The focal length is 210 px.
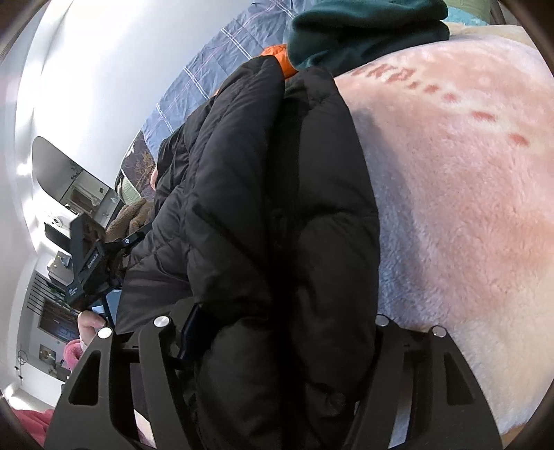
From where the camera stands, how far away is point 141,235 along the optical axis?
0.196m

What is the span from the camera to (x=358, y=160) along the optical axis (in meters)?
0.098

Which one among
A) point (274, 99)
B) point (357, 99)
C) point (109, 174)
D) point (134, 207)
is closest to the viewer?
point (274, 99)

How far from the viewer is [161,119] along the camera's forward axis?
3.483 feet

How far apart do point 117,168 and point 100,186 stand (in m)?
2.499

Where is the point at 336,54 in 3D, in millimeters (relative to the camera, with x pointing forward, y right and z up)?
(211, 84, 230)

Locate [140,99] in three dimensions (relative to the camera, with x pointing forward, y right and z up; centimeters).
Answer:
(108.3, -93.9, 87.8)

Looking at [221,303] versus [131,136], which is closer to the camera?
[221,303]

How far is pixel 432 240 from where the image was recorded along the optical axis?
9.0cm

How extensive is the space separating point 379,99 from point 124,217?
2.382ft

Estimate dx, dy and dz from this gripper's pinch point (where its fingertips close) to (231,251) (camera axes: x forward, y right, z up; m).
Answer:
(-0.045, -0.018, 0.026)

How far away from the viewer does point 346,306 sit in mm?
73

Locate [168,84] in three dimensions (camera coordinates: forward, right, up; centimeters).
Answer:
(102.4, -67.4, 89.9)

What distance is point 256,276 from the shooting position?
0.085 meters

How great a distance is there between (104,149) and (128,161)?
0.458 metres

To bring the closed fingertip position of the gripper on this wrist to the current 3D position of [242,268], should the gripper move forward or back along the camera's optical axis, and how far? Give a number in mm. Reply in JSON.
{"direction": "back", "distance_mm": 45}

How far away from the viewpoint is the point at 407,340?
0.222ft

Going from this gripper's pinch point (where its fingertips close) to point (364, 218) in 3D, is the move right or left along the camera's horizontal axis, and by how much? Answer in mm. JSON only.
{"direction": "right", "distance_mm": 39}

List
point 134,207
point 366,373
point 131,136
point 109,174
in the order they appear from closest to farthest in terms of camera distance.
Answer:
point 366,373
point 134,207
point 131,136
point 109,174

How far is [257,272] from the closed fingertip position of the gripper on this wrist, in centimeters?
4.8

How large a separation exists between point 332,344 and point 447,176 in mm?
105

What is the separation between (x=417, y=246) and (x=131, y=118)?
1.777m

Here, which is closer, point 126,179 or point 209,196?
point 209,196

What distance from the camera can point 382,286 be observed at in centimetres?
10.1

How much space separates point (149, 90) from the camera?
1.044m

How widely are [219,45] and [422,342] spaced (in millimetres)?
1261
